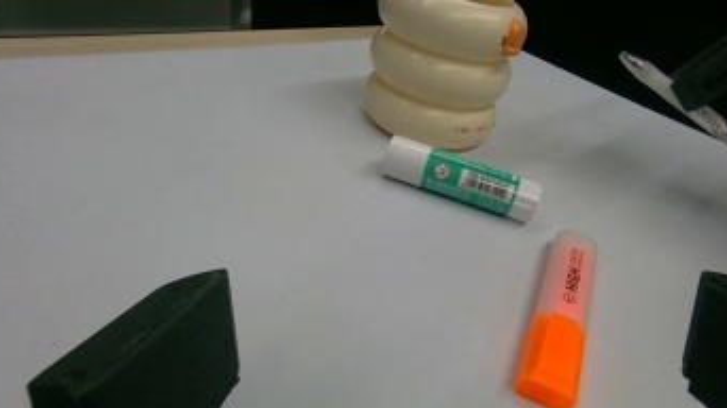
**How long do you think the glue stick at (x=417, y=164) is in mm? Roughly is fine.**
97

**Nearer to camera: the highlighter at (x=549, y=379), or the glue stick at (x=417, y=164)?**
highlighter

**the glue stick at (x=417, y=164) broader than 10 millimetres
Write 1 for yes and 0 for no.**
1

